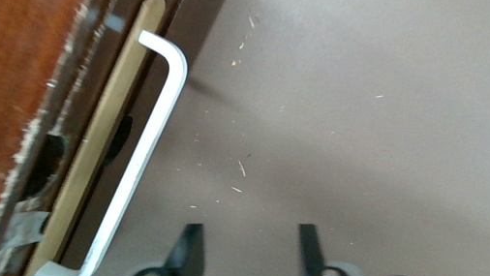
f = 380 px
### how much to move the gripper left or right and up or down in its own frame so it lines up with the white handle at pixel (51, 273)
left: 4.7 inches, down: 1.6 inches

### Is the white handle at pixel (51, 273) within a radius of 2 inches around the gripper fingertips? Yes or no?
no

